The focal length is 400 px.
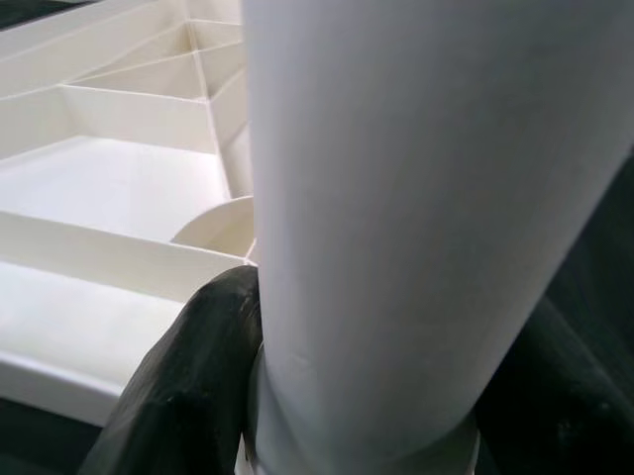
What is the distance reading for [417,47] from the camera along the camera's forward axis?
1.48 inches

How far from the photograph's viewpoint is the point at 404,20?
0.122 feet

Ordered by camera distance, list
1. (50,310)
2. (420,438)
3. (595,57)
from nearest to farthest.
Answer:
(595,57), (420,438), (50,310)

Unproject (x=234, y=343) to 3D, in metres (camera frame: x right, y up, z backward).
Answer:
(-0.013, -0.018, -0.064)

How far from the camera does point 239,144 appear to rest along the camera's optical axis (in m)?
0.243

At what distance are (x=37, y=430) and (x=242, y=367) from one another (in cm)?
11.2

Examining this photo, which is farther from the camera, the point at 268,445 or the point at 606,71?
the point at 268,445

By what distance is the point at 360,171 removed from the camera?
0.148 ft

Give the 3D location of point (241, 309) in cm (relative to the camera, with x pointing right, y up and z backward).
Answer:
(-1.3, -1.3, -6.9)

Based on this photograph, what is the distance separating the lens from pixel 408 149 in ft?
0.138

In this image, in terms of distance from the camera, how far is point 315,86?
4.4cm

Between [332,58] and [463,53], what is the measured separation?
0.51 inches

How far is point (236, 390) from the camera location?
6.2cm

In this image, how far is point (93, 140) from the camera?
0.254 meters

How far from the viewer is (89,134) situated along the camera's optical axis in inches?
10.04

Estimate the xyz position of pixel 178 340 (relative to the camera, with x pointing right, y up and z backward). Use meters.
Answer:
(-0.021, -0.017, -0.062)

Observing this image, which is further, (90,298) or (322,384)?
(90,298)

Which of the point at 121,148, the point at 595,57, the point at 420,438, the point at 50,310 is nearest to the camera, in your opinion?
the point at 595,57

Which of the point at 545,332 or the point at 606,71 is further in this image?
the point at 545,332

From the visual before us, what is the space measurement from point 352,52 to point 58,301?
170mm

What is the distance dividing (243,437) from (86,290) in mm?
130

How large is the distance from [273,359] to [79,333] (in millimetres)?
123
